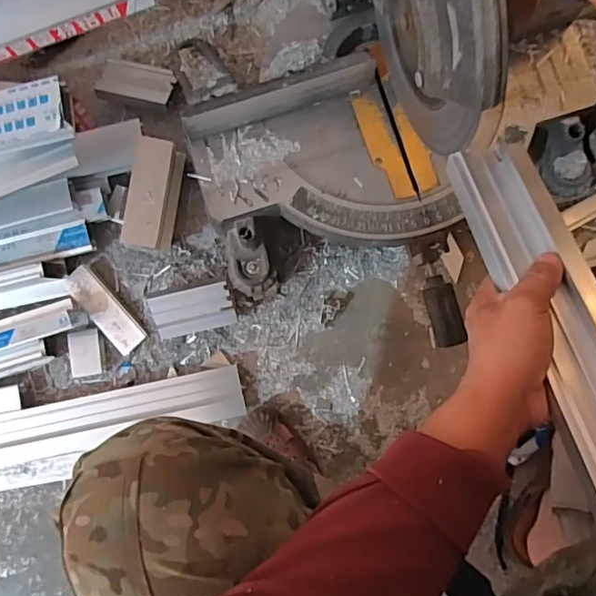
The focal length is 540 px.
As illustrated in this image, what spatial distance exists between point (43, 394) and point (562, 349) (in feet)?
2.191

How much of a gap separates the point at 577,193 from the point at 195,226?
0.515 metres

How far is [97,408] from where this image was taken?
0.743 m

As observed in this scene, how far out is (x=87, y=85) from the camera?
2.609 feet

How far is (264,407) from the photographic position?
72.0cm

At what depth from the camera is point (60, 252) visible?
72.7 cm

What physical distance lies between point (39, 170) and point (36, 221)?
15.1 centimetres

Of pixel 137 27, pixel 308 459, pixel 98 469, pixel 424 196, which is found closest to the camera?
pixel 98 469

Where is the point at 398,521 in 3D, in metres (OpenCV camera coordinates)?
(0.059, 0.132, 0.324)

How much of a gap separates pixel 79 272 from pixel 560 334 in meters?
0.614

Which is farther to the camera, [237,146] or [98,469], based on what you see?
[237,146]

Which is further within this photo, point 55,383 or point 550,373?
point 55,383

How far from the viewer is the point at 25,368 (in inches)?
29.66

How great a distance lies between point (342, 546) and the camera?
315 millimetres

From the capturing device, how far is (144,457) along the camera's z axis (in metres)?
0.335

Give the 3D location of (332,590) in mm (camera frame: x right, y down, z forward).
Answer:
(19, 164, 306)

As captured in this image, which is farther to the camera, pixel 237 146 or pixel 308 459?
pixel 308 459

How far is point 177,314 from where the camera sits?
2.367 ft

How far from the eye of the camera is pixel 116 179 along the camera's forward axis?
0.751 metres

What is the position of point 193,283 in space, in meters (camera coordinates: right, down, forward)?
(-0.147, -0.020, 0.747)

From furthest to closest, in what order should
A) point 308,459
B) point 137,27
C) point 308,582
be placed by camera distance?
1. point 137,27
2. point 308,459
3. point 308,582

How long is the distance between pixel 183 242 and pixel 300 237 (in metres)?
0.170

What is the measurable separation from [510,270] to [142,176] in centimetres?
46.4
